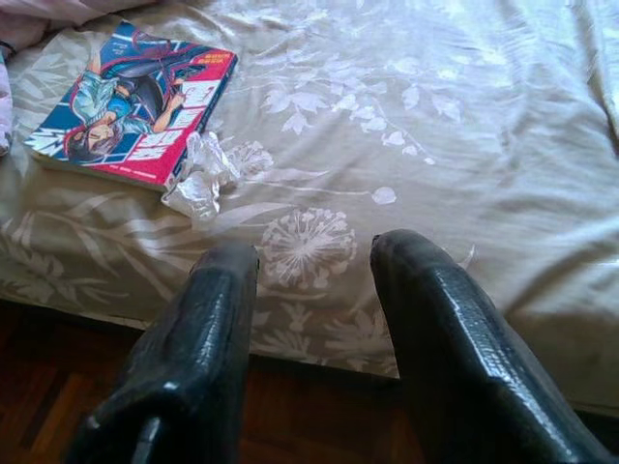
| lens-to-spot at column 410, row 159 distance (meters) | 0.42 |
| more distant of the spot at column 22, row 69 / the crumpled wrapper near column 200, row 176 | spot at column 22, row 69 |
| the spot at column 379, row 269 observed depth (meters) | 0.10 |
